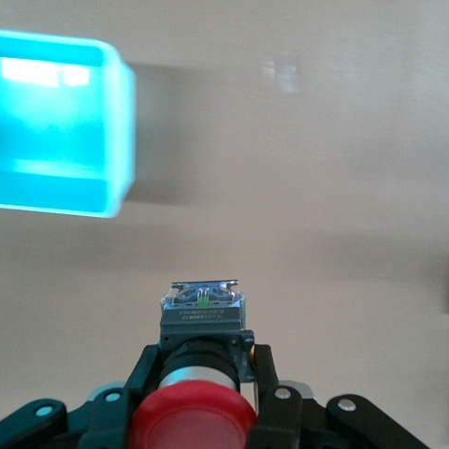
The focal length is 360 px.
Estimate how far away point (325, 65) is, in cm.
28.1
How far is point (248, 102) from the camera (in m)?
0.29
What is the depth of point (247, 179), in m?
0.31
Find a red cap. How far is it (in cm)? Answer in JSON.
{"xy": [189, 413], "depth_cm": 10.5}
